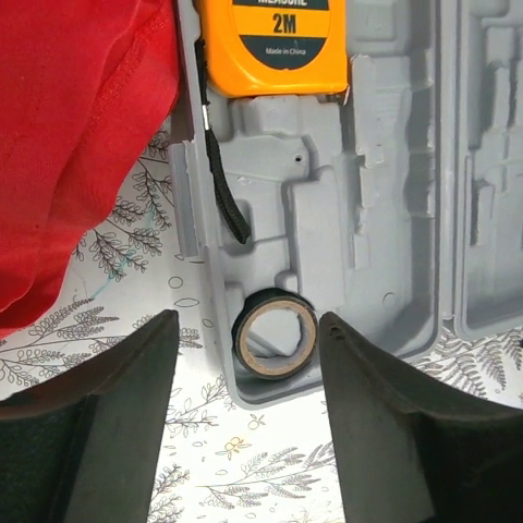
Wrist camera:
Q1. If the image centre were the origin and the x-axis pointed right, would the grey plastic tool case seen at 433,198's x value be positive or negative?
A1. positive

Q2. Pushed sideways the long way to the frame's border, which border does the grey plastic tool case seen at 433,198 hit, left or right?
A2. left

